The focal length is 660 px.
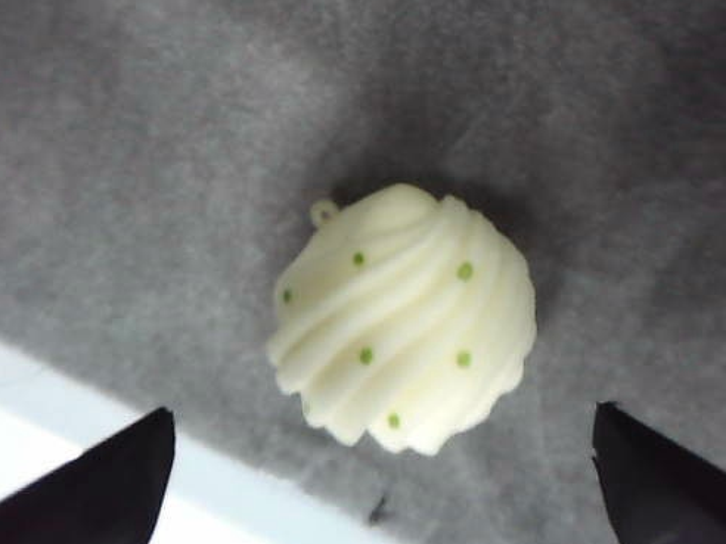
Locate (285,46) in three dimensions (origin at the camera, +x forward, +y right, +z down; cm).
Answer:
(14.3, -1.7, -4.8)

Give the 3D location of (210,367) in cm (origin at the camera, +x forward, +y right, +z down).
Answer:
(16.8, -3.8, 2.4)

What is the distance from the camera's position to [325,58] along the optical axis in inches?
5.63

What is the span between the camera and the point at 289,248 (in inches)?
6.16

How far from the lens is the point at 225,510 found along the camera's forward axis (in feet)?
0.59

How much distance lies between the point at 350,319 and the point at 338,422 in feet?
0.08

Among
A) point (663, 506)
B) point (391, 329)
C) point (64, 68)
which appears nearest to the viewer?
point (663, 506)

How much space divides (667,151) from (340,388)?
0.278 feet

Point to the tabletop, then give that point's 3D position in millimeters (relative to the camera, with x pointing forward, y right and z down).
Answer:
(123, 95), at (151, -53, -40)

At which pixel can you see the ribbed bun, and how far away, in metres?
(405, 317), 0.129 metres

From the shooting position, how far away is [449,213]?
0.441ft

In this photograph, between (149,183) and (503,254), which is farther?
(149,183)

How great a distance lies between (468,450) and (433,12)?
103mm

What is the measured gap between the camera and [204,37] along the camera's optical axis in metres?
0.14

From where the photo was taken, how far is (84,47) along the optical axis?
0.489 ft

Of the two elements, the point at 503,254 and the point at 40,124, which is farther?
the point at 40,124

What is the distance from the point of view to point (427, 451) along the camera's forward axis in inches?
5.50

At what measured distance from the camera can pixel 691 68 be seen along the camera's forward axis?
134mm
